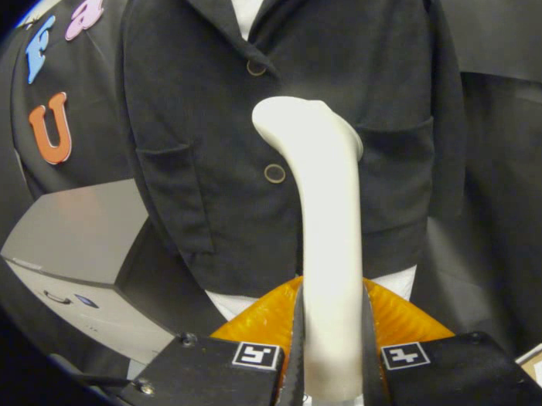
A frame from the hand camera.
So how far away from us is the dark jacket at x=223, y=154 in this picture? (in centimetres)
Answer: 25.0
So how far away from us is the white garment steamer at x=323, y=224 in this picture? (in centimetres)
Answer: 13.1
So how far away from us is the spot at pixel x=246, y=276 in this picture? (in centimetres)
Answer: 31.7
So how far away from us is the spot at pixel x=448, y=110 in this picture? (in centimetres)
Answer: 22.5
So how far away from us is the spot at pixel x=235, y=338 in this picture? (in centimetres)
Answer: 8.7
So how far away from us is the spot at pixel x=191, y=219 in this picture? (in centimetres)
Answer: 28.9
